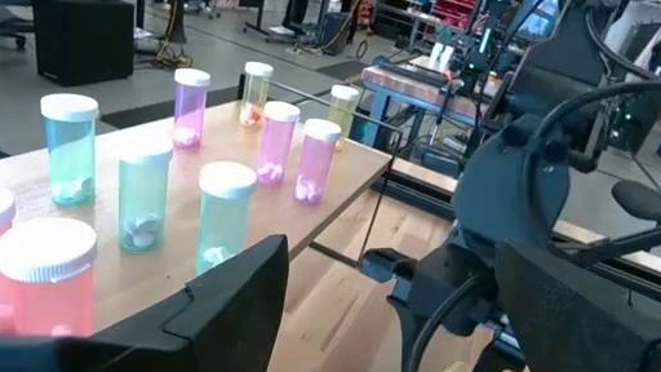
**Question:** Range to the point at 284,36? Reply in plain English.
**Answer:** Looks like 5.65 m.

**Question:** Could you estimate how far the point at 461,62 is from the camera? Reply in plain English.
**Answer:** 1.77 m, roughly.

**Question:** Farther one, the point at 243,34 or the point at 415,61? Reply in plain English.
**Answer:** That would be the point at 243,34.

**Question:** So how far away from us is the point at 58,71 in this picture? Reply in plain English.
**Answer:** Roughly 2.94 m from the viewpoint.

**Question:** In this picture, how far from the camera is the point at 230,190? Reply in plain English.
**Answer:** It's about 0.20 m away.

**Question:** I want to know how far the point at 331,286 is from the camera. Reply in plain English.
**Answer:** 0.47 m.

